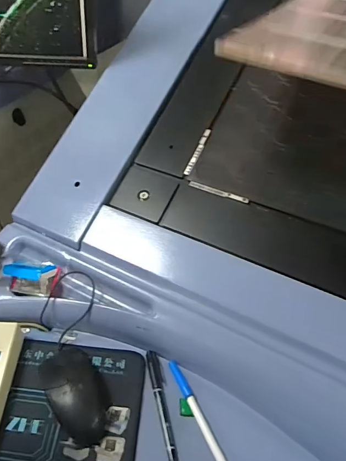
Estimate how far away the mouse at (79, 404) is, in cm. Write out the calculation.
Edge pixels: (55, 353), (99, 442)
Real size ≈ 11.7 cm
Size in pixels = √((99 - 55)² + (442 - 353)²) = 99 px
Focal length ≈ 380 px
Distance = focal length × real size / size in pixels = 380 × 11.7 / 99 = 44.9 cm
